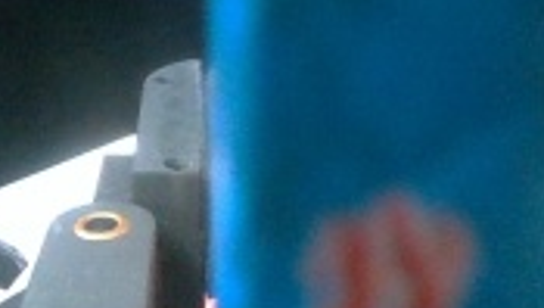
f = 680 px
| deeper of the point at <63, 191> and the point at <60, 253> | The point at <63, 191> |
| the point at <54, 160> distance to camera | 128.5 cm |
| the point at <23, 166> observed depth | 124.3 cm |
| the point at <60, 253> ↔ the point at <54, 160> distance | 128.1 cm |
